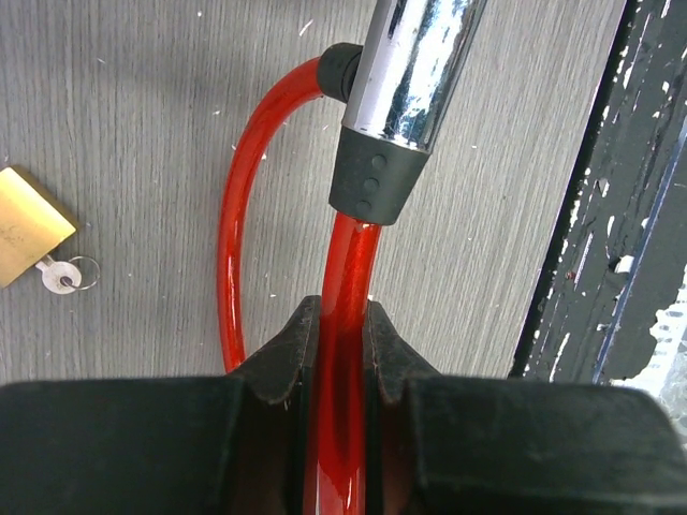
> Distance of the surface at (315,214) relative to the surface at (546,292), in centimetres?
16.8 cm
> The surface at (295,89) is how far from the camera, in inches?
5.6 in
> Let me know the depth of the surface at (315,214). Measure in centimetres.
23.8 cm
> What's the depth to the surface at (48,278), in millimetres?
211 mm
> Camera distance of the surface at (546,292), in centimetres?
28.5 cm
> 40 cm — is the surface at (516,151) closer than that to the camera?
yes
